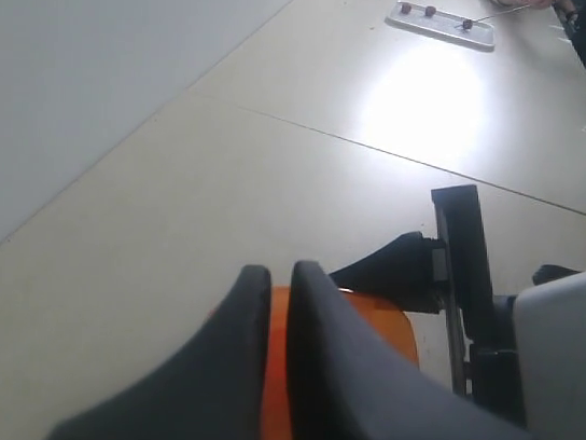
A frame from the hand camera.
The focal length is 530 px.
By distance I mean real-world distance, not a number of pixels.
Say how far the spot at x=190, y=3 is from the spot at x=66, y=59. A rough figure will do.

~26 cm

depth of the spot at x=443, y=51
A rough figure will do.

Its depth is about 110 cm.

Tell me the distance from the viewpoint to the spot at x=66, y=59. A rough figure will do.

It's 47 cm away.

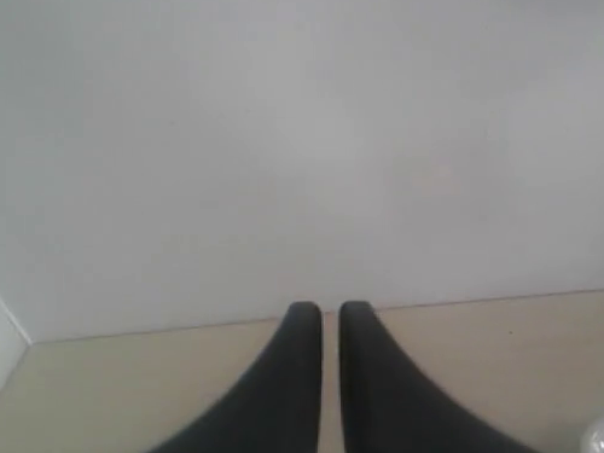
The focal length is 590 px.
Say how far the spot at x=80, y=419 is from the spot at x=15, y=411. A rough figure will do.

~7 cm

depth of the spot at x=15, y=411
A rough figure will do.

Its depth is about 57 cm.

Tell me the distance from the viewpoint to the spot at x=495, y=29. A rough figure will do.

It's 38 cm away.

